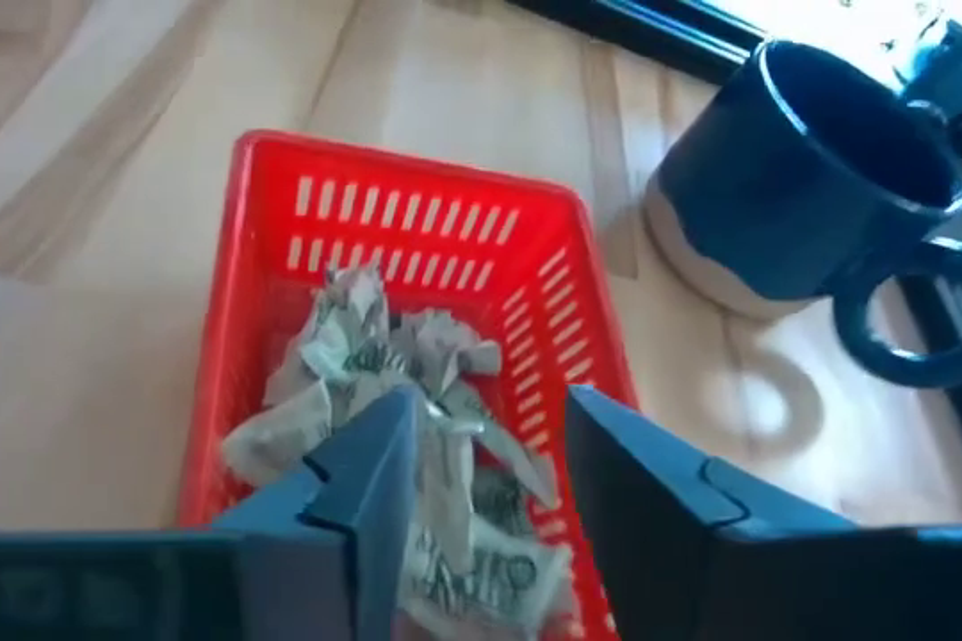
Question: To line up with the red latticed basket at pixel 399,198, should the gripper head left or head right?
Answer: left

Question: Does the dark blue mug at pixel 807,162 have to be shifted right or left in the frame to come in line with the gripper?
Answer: left

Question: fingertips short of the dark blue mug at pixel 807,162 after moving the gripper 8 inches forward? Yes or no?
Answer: No.

